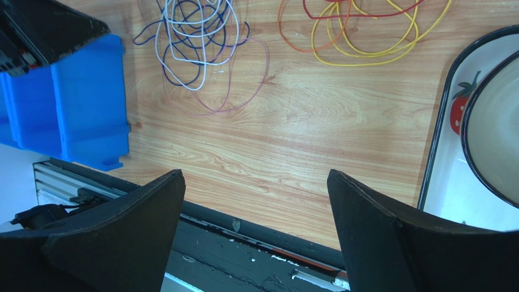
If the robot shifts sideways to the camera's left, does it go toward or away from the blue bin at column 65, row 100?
Toward.
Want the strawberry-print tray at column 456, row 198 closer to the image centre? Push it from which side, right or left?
Right.
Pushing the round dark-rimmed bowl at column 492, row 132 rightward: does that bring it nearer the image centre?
No.
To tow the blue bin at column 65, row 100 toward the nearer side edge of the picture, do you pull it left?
Yes.
